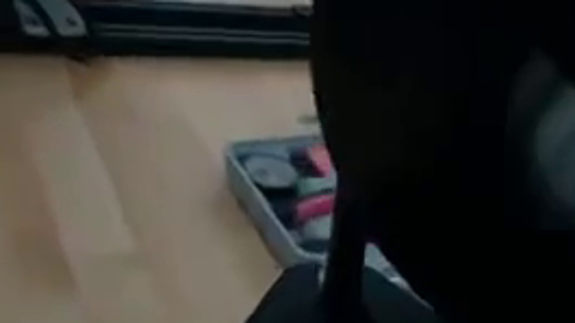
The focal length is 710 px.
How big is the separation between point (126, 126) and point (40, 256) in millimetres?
150

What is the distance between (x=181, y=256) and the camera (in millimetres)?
441

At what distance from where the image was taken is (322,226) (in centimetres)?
47.4

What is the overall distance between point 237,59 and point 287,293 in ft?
1.916

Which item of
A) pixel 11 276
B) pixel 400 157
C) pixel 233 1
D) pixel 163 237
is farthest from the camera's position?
pixel 233 1

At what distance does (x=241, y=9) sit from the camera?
71.0 centimetres

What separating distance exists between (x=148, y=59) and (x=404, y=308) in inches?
21.95

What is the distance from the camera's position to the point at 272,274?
0.452 meters

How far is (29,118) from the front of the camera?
0.507 m

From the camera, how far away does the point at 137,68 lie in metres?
0.599

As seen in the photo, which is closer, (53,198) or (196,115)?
(53,198)

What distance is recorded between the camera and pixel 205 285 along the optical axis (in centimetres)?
42.8

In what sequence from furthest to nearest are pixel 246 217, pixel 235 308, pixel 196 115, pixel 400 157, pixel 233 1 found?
pixel 233 1 > pixel 196 115 > pixel 246 217 > pixel 235 308 > pixel 400 157

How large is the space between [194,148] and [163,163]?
0.033 metres

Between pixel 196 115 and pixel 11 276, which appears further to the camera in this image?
pixel 196 115

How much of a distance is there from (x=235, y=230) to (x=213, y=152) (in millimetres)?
86

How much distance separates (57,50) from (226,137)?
16.2 centimetres

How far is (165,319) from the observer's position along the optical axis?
15.69 inches

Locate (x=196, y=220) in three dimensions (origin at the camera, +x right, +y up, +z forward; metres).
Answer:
(-0.062, -0.040, 0.473)

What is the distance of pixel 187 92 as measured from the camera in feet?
1.947

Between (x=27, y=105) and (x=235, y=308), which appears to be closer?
(x=235, y=308)

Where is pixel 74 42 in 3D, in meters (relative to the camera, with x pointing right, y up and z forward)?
(-0.178, 0.099, 0.582)

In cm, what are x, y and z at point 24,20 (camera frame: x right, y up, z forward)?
(-21.1, 11.3, 55.6)
